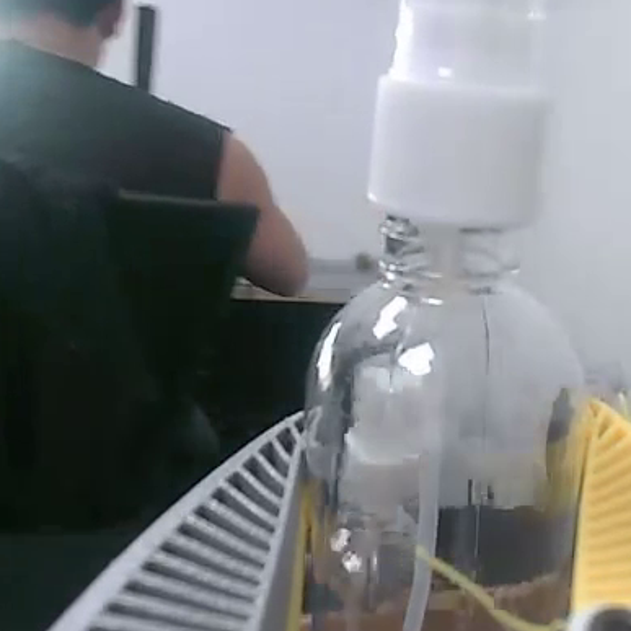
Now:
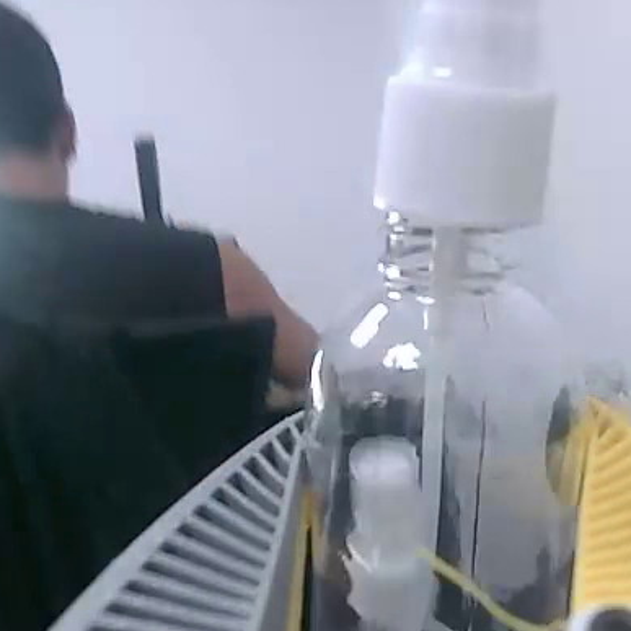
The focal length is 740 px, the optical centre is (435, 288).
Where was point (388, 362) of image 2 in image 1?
moved
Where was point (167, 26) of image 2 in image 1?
out of view
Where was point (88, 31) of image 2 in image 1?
out of view
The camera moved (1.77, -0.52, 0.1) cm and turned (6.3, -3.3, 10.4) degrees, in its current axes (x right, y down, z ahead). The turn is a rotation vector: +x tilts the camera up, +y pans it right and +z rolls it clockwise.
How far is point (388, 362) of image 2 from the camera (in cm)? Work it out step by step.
Same point in image 1: it moved, so can't triangulate
Depth: about 12.7 cm
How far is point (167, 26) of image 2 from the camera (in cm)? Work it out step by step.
Same point in image 1: out of view, so can't triangulate
Depth: about 152.9 cm
